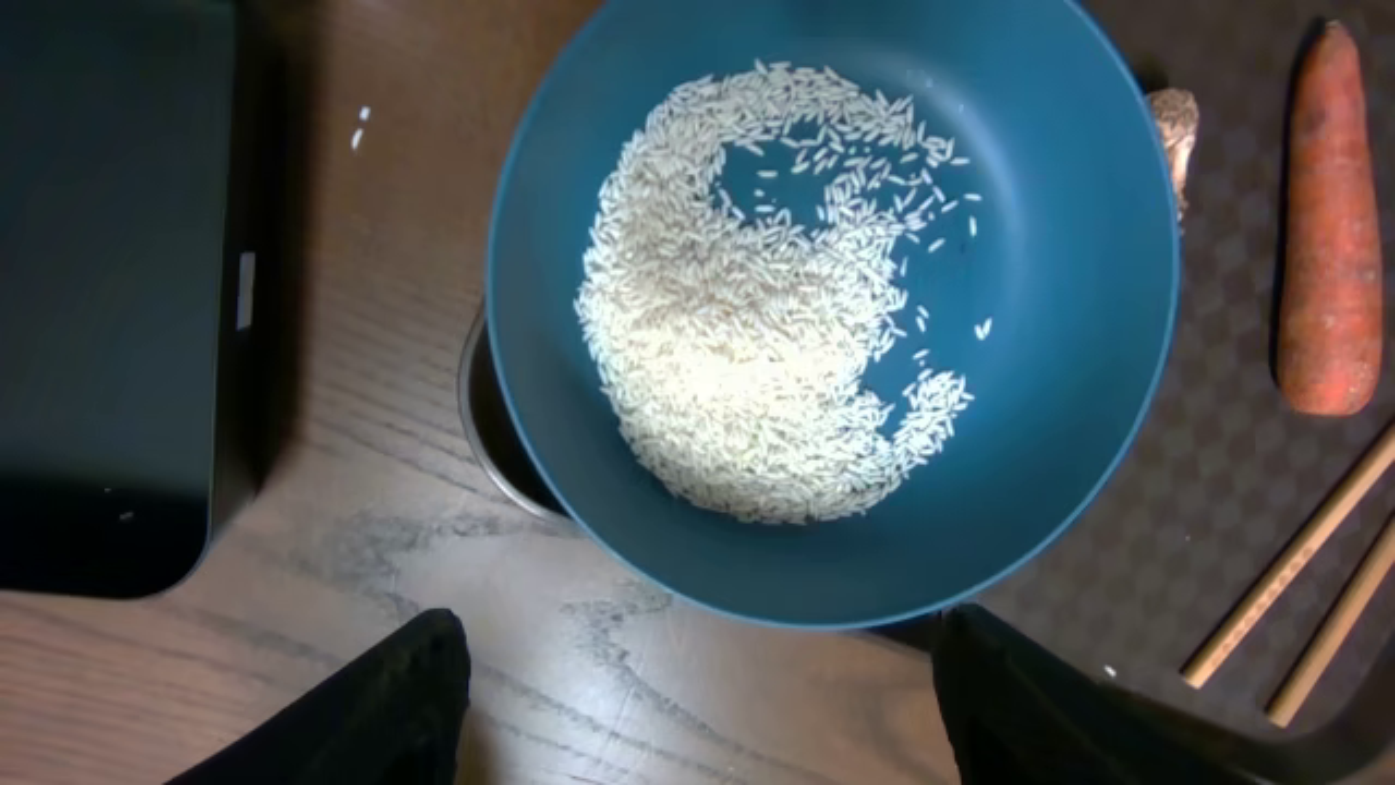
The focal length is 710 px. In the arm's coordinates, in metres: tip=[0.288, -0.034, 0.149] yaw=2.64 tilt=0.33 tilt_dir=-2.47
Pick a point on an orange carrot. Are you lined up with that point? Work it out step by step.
Orange carrot: pixel (1330, 312)
Where the gripper would land: (645, 425)
Offset right in the image: about 0.235 m
Offset up in the image: about 0.041 m
Image right, in the arm's axes = (cos(yaw), sin(yaw)) = (cos(2.64), sin(2.64)) = (-0.877, 0.481)
Image up, in the arm's axes = (-sin(yaw), cos(yaw)) = (-0.481, -0.877)
Move = offset right * image right + offset up * image up = 0.235 * (-0.877, 0.481) + 0.041 * (-0.481, -0.877) = (-0.226, 0.077) m
New position = tip + move = (0.288, -0.034) + (-0.226, 0.077) = (0.062, 0.043) m
Distance to move = sqrt((-0.226)^2 + 0.077^2) = 0.239 m
Lined up (within 0.02 m)? 0.239 >= 0.02, so no
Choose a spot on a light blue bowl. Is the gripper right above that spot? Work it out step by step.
Light blue bowl: pixel (1062, 271)
Where the gripper would land: (645, 425)
Offset right in the image: about 0.138 m
Offset up in the image: about 0.053 m
Image right, in the arm's axes = (cos(yaw), sin(yaw)) = (cos(2.64), sin(2.64)) = (-0.877, 0.481)
Image up, in the arm's axes = (-sin(yaw), cos(yaw)) = (-0.481, -0.877)
Move = offset right * image right + offset up * image up = 0.138 * (-0.877, 0.481) + 0.053 * (-0.481, -0.877) = (-0.147, 0.020) m
New position = tip + move = (0.288, -0.034) + (-0.147, 0.020) = (0.141, -0.014) m
Distance to move = sqrt((-0.147)^2 + 0.020^2) = 0.148 m
Lined up (within 0.02 m)? 0.148 >= 0.02, so no
